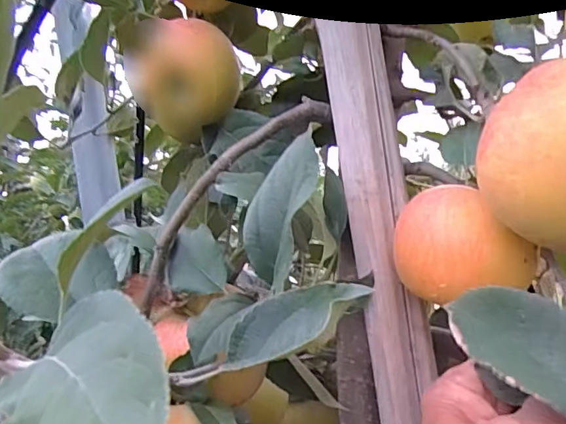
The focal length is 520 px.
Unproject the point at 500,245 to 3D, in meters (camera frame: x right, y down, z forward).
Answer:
(0.104, 0.016, 0.250)

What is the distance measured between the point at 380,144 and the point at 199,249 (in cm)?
12.8

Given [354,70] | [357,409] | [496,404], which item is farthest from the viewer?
[357,409]

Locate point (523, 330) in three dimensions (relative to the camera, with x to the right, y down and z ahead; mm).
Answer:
(104, 51, 226)

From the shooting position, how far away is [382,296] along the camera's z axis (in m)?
0.309

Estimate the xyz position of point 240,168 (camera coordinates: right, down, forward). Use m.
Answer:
(-0.029, -0.029, 0.354)

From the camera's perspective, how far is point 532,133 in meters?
0.208

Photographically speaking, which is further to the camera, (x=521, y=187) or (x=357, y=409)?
(x=357, y=409)

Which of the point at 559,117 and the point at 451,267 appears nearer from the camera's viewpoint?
the point at 559,117

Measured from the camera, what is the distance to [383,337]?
312 mm

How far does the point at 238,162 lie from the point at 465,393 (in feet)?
0.654

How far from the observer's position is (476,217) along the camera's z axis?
0.828 feet

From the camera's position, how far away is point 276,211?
262mm

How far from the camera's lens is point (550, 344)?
221mm

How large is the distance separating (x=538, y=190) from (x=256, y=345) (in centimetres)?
12.7

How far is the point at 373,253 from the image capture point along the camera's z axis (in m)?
0.310

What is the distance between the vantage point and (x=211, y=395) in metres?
0.295

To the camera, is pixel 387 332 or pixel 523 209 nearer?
pixel 523 209

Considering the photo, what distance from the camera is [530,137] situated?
0.684 ft

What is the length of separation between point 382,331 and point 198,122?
186mm

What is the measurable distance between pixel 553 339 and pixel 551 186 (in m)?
0.066

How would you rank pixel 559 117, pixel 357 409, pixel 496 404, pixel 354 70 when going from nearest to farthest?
pixel 559 117 → pixel 496 404 → pixel 354 70 → pixel 357 409
